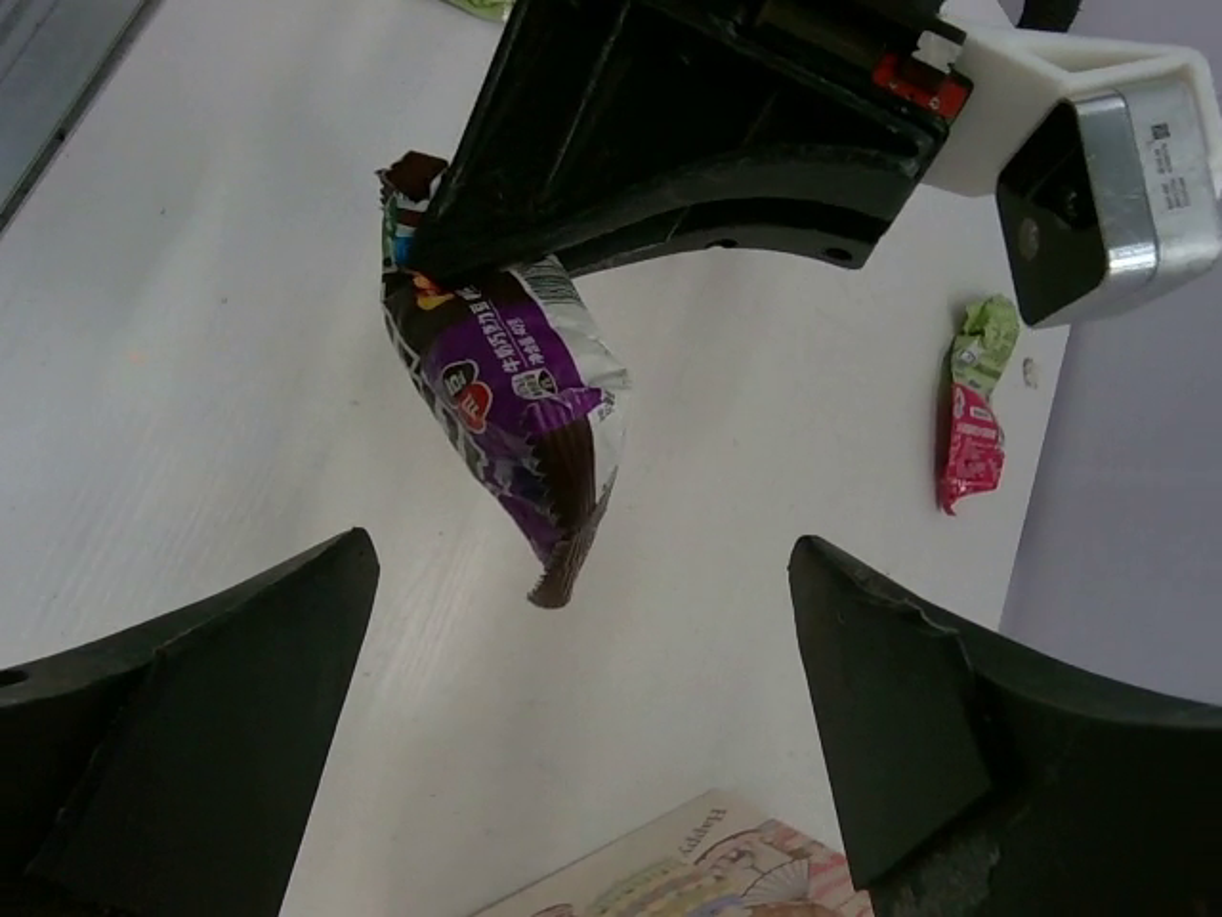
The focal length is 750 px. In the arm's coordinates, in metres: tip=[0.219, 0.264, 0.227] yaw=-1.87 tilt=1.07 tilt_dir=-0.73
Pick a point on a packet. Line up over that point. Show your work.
Packet: at (510, 363)
Spot straight below the gripper: (560, 550)
Error right in the image ≈ -0.009 m
Error up in the image ≈ 0.039 m
Image right, in the arm's axes = (cos(yaw), sin(yaw)) = (cos(-1.87), sin(-1.87)) = (-0.295, -0.956)
Image up, in the arm's axes = (-sin(yaw), cos(yaw)) = (0.956, -0.295)
Move = error right × image right + error up × image up = -0.009 × (-0.295, -0.956) + 0.039 × (0.956, -0.295) = (0.040, -0.003) m
Goal = tip + move = (0.219, 0.264) + (0.040, -0.003) = (0.259, 0.261) m
Distance to move = √(0.040² + (-0.003)²) = 0.040 m
Lined up before moving (within 0.02 m)? 0.040 ≥ 0.02, so no
